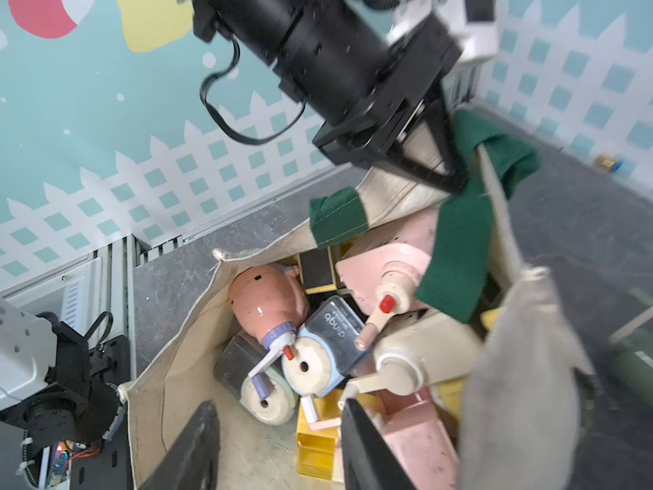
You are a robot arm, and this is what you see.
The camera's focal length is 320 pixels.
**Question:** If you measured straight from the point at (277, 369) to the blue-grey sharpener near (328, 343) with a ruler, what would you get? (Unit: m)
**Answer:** 0.060 m

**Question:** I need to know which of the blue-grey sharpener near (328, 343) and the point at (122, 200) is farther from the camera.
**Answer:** The point at (122, 200)

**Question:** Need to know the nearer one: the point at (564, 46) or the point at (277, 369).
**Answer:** The point at (277, 369)

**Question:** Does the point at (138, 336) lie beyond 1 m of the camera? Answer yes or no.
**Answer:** No

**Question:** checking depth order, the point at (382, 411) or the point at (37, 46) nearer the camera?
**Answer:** The point at (382, 411)

